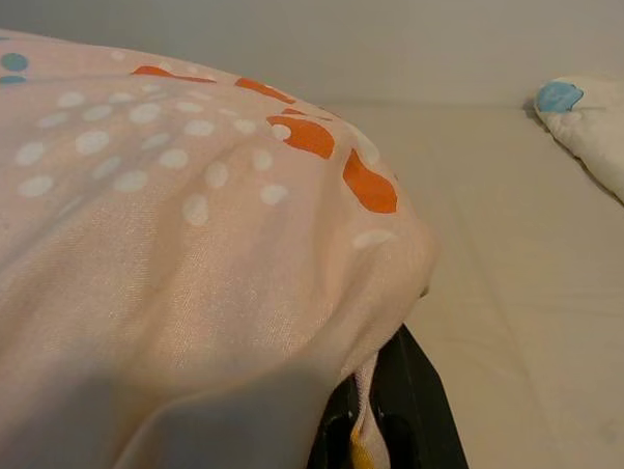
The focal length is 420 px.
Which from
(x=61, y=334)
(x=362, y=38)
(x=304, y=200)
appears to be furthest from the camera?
(x=362, y=38)

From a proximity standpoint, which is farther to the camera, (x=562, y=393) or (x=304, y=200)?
(x=562, y=393)

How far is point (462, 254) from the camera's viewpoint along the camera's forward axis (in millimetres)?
586

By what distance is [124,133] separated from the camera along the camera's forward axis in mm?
99

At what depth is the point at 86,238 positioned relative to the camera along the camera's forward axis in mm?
74

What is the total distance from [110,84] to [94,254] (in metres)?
0.073

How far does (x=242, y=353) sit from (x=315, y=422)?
16 mm

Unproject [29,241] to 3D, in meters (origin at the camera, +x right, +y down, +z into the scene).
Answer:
(-0.051, 0.001, 0.074)

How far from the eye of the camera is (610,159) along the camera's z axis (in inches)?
28.98

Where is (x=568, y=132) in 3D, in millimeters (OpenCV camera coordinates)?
(510, -203, 825)

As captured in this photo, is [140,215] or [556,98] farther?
[556,98]

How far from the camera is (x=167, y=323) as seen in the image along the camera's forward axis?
6.9cm

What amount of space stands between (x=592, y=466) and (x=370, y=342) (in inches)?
17.32

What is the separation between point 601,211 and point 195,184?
770 mm

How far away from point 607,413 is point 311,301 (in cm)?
49.2

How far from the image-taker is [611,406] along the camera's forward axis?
0.430 m

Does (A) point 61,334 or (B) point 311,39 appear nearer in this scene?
(A) point 61,334

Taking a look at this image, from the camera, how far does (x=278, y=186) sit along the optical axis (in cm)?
9.1

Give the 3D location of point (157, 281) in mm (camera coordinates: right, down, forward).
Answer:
(-27, 8, 72)

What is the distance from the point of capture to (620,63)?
887mm

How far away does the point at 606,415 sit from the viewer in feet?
1.383

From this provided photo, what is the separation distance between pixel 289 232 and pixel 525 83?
101.2cm

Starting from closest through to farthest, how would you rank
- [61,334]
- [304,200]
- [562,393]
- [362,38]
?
[61,334]
[304,200]
[562,393]
[362,38]
